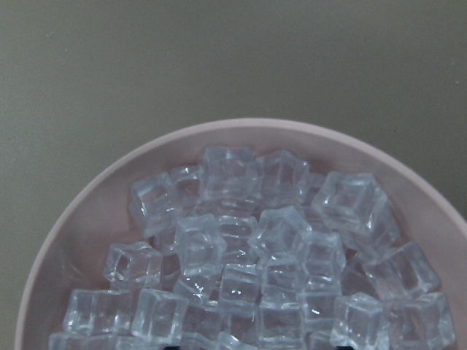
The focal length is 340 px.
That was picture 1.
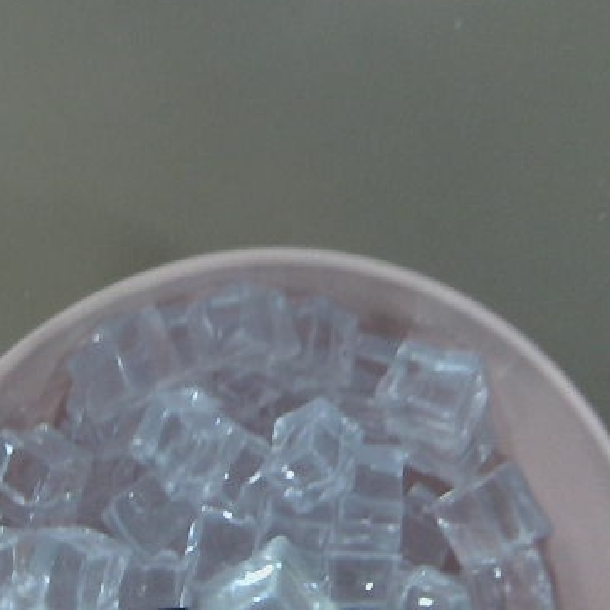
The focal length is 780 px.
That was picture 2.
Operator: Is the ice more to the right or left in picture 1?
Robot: left
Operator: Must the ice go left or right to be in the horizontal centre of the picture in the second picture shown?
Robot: left
